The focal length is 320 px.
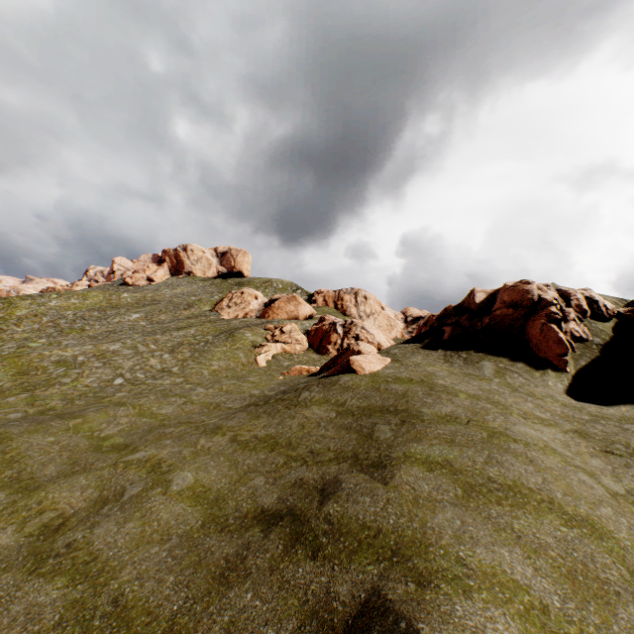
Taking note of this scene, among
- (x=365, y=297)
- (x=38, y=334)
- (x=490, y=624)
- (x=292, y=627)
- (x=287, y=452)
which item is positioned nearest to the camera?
(x=490, y=624)

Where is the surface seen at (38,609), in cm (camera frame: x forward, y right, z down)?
(670, -590, 619)

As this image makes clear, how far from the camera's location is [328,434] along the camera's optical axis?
42.1 ft

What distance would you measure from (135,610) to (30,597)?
2.76m

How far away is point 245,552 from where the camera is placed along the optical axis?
736cm

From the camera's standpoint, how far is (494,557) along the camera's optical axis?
6035 millimetres

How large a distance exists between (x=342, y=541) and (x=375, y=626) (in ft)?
7.27

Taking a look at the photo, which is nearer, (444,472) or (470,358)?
(444,472)

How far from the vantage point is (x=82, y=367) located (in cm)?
2966

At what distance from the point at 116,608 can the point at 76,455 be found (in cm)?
941

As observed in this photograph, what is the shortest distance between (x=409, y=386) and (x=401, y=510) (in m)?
8.57

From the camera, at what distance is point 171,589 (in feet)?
22.2

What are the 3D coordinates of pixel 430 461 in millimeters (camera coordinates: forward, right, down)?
(9352, 3346, 4252)

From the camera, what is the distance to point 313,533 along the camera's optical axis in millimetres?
7355

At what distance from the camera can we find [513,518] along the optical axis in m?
7.11

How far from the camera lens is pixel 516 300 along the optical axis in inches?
805

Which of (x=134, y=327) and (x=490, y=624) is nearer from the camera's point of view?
(x=490, y=624)

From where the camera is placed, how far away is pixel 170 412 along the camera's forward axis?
1894cm

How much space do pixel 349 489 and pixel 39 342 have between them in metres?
49.9

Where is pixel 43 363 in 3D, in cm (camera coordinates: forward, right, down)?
(2938, -2538, 427)

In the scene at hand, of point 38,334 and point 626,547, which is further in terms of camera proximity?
point 38,334

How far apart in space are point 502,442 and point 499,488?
2424 millimetres

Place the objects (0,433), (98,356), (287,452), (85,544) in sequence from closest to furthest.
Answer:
(85,544)
(287,452)
(0,433)
(98,356)
